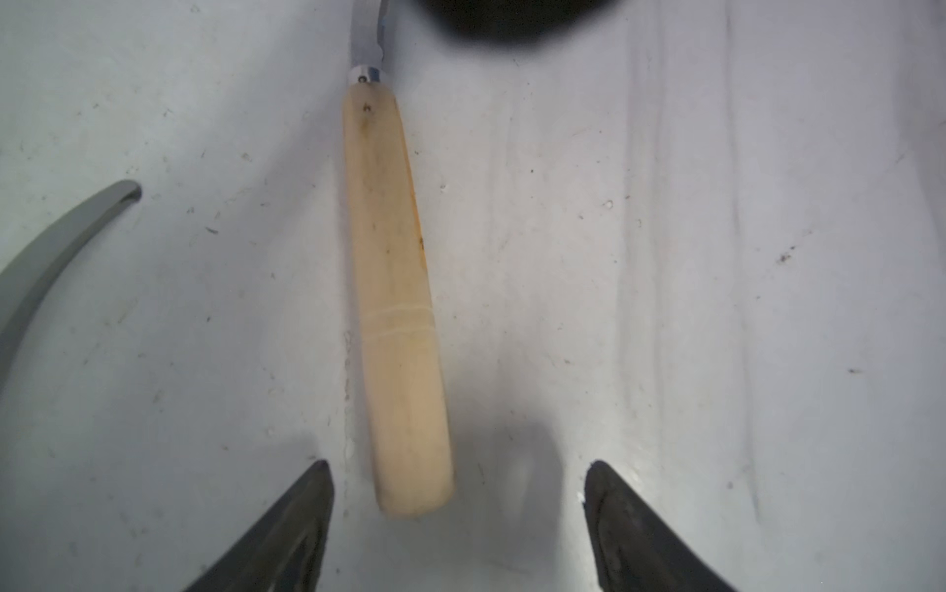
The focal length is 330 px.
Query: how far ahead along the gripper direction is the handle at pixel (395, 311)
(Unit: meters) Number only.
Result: 0.024
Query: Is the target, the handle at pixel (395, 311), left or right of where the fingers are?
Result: left
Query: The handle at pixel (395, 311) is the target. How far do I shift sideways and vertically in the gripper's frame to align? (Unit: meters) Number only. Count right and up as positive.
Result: -0.021, 0.038
